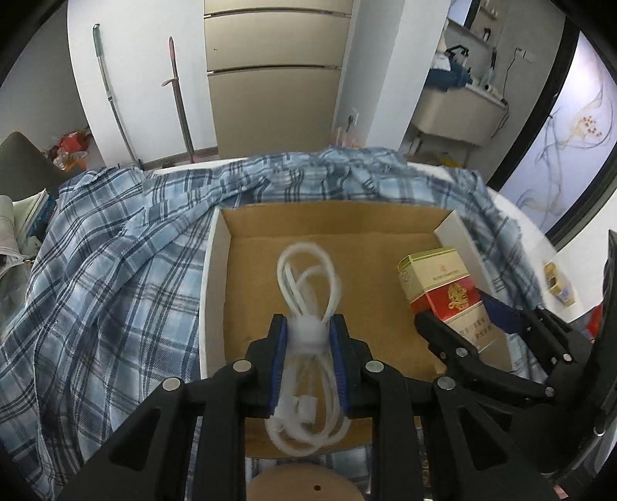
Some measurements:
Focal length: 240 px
Need depth of the open cardboard box near (328,219) from the camera.

21.4cm

Need depth of the blue plaid shirt near (108,269) from the camera.

16.0cm

Need depth of the pack near (443,285) from the camera.

14.6cm

Need depth of the spot at pixel (152,201) from the camera.

22.6cm

Need depth of the spot at pixel (166,335) from the camera.

16.2cm

